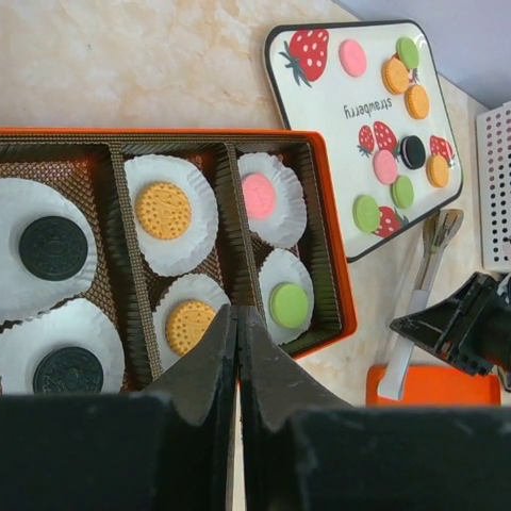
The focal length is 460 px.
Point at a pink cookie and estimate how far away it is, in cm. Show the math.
Position in the image: (259, 196)
Edge pixels: (255, 174), (264, 218)
Size in the image = sqrt((264 - 255)^2 + (218 - 174)^2) = 45 px
True size: about 4.3 cm
Distance from the camera = focal length * true size / size in the image = 460 * 4.3 / 45 = 44.0 cm
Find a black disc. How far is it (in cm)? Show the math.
Position in the image: (52, 238)
Edge pixels: (18, 248), (87, 248)
Size in the image = 87 - 18 = 69 px
True size: about 4.6 cm
Distance from the camera = focal length * true size / size in the image = 460 * 4.6 / 69 = 30.7 cm
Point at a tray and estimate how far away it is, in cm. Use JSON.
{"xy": [331, 105], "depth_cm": 54.5}
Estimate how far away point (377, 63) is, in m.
0.615
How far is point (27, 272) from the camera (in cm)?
31.3
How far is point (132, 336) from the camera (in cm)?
34.8
